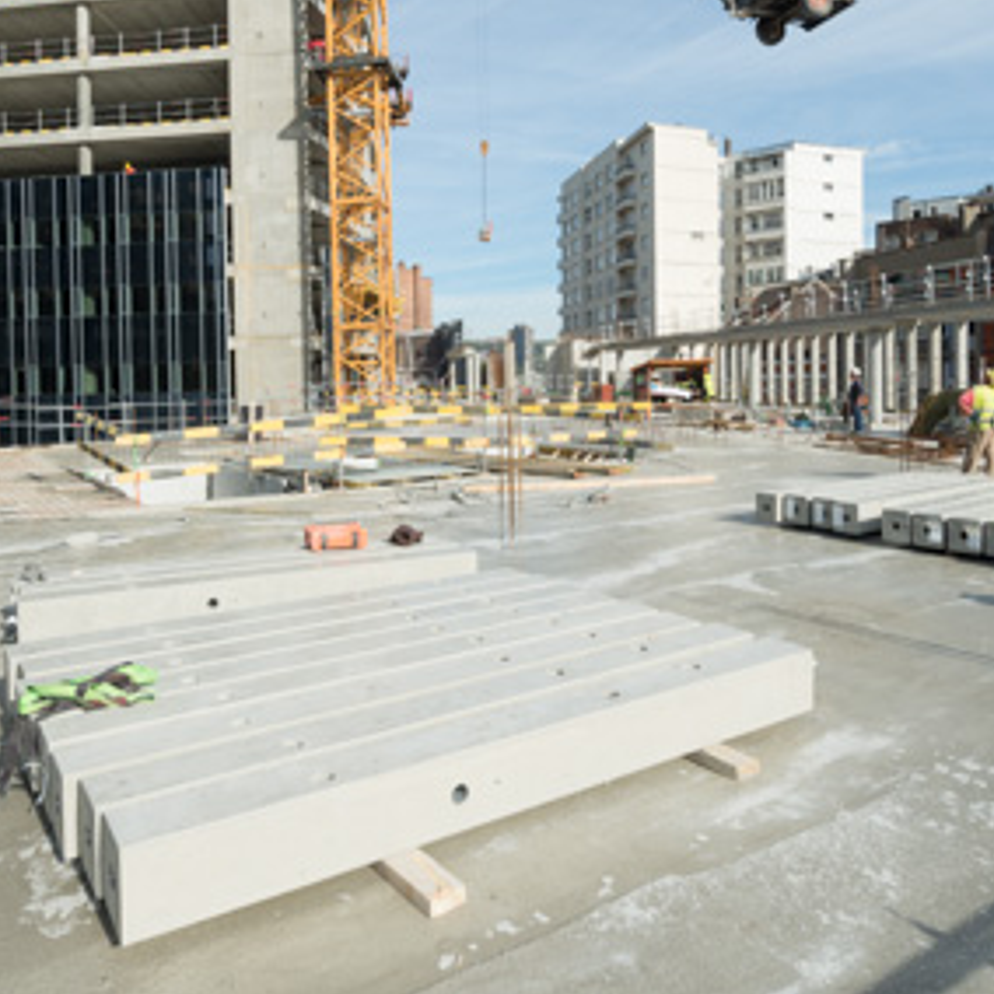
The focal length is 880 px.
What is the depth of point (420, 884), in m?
3.211
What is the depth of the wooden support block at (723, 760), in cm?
419.9
